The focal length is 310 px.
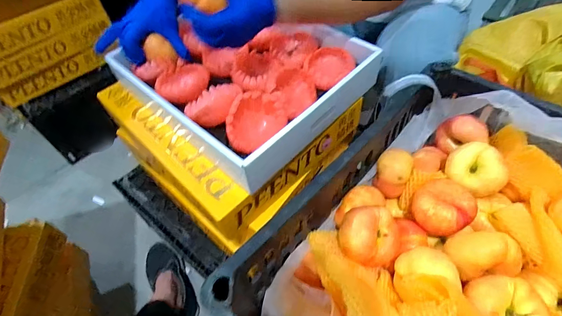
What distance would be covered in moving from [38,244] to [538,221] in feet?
2.629

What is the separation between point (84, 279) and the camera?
0.707 m

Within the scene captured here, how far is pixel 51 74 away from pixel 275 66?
81.0cm

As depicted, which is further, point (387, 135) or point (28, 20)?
point (28, 20)

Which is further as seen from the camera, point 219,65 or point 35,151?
point 35,151

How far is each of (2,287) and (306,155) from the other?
0.523m

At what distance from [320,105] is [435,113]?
0.729ft

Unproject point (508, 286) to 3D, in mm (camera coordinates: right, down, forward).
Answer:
(240, 135, 325)

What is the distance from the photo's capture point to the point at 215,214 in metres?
0.426

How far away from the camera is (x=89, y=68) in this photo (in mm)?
998

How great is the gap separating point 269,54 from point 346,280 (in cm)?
39.3

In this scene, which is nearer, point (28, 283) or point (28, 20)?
point (28, 283)

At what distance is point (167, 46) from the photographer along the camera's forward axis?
0.528 metres

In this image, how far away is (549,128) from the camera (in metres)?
0.406

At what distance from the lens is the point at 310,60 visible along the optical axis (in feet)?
1.728

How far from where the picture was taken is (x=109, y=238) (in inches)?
36.14

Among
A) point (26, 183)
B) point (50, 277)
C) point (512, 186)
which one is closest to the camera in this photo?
point (512, 186)

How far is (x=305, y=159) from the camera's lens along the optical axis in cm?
50.8

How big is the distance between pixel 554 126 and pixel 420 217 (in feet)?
0.688

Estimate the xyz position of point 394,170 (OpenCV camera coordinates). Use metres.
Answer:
(0.164, 0.018, 0.446)

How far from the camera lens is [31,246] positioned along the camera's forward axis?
56.4cm

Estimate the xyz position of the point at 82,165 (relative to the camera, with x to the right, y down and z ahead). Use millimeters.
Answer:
(-706, 26, 1095)

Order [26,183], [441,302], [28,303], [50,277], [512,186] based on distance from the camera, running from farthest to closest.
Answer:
[26,183] > [50,277] > [28,303] > [512,186] > [441,302]
